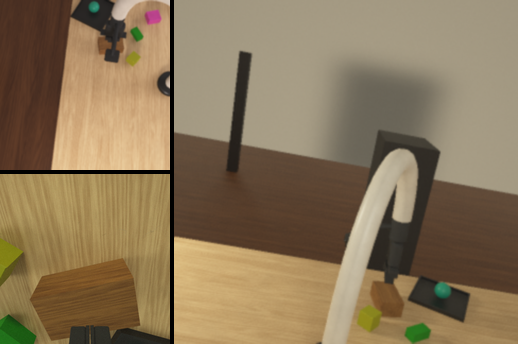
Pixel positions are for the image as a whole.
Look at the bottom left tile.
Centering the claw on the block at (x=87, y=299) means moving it 0.2 centimetres left and 1.2 centimetres up.
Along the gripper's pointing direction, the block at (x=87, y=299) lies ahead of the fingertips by 2.6 centimetres.
